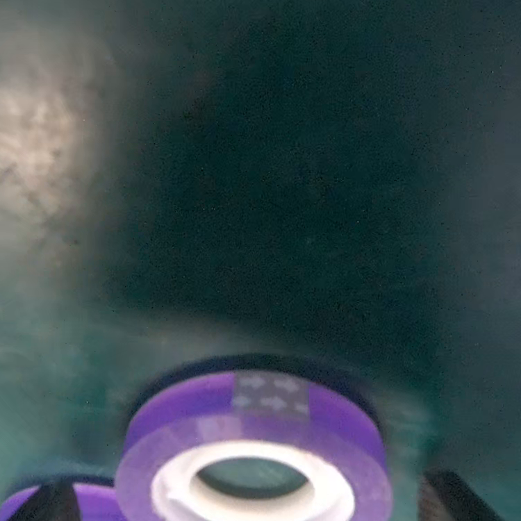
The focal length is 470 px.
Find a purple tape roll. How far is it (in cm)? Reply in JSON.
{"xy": [221, 417], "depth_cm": 7.9}
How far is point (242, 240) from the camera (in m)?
0.07
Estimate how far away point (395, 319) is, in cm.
7.7
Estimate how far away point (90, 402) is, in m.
0.09
